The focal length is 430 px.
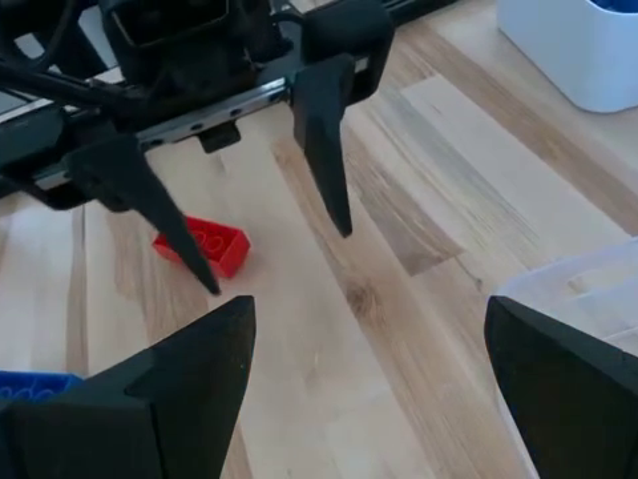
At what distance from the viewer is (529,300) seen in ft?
0.825

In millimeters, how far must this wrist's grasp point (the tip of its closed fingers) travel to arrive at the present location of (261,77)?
147

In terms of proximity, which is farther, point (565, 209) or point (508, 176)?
point (508, 176)

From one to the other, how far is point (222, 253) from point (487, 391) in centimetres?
19.4

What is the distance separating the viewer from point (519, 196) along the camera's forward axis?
298mm

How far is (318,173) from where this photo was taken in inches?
8.09

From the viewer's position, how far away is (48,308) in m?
0.340

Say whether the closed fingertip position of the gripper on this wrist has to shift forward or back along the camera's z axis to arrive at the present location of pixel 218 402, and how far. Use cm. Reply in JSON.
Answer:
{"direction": "back", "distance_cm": 2.6}

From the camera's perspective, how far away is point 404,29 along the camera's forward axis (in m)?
0.466

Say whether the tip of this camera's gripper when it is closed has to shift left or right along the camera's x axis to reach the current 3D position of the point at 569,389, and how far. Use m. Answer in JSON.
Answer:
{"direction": "right", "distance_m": 0.030}

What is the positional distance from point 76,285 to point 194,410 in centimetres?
32.5

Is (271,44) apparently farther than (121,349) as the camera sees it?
No

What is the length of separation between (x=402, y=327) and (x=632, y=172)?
195 mm

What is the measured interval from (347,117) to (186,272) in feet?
0.647

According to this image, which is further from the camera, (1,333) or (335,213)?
(1,333)

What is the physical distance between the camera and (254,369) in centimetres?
26.7

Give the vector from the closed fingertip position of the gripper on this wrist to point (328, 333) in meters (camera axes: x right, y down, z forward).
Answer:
(-0.007, 0.040, 0.161)

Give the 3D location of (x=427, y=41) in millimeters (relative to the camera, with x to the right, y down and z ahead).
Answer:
(112, -204, 441)

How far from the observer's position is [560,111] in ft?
1.108

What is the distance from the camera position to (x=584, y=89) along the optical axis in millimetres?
320

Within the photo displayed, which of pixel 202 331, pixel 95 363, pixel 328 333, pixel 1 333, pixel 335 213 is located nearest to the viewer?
pixel 202 331

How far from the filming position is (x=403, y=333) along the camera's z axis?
0.847ft

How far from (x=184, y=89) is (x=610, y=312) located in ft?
0.830

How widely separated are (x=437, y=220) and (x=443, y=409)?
0.130 metres

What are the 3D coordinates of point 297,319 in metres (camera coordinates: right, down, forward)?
(-0.014, 0.052, 0.281)

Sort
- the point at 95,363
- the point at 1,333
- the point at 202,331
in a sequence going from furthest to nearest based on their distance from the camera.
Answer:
the point at 1,333, the point at 95,363, the point at 202,331

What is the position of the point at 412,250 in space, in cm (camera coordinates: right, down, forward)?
(6.4, 0.8, 29.2)
